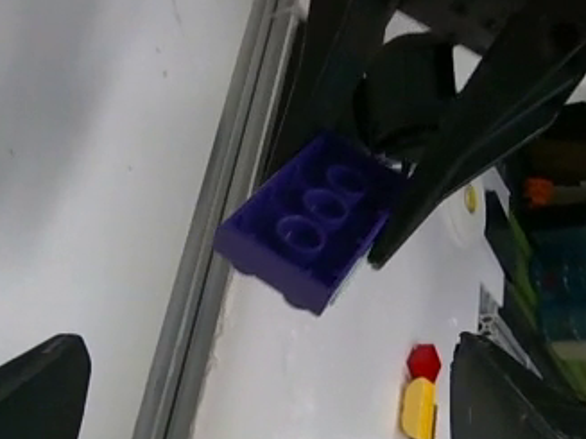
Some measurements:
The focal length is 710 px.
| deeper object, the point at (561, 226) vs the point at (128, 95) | The point at (561, 226). |
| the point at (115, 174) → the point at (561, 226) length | 4328 millimeters. |
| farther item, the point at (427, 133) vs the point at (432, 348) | The point at (432, 348). |
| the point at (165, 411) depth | 427 millimeters. |
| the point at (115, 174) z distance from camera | 424 millimeters. |
